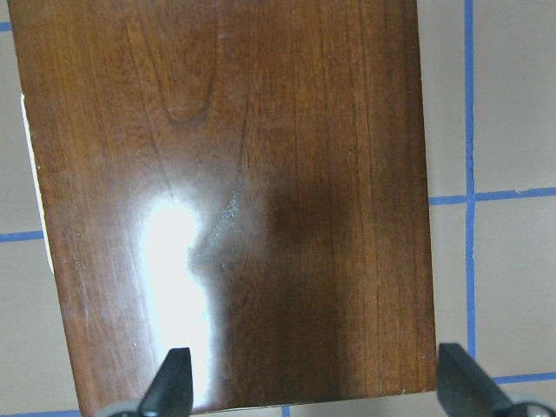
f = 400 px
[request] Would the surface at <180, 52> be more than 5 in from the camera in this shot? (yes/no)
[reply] Yes
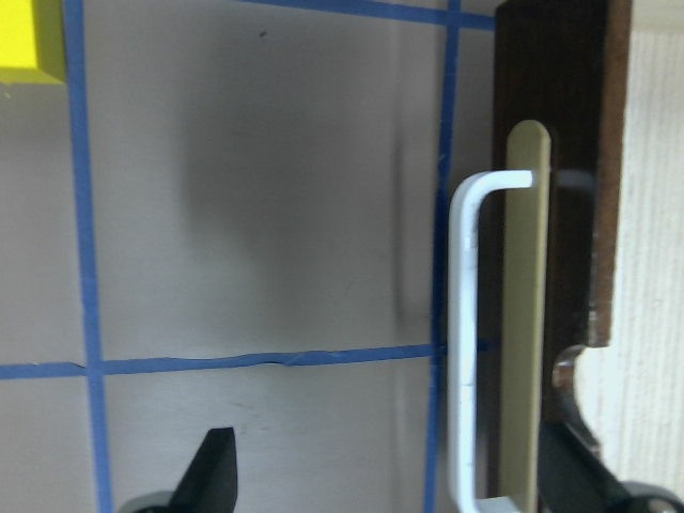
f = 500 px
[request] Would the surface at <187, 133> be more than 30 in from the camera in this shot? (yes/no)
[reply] No
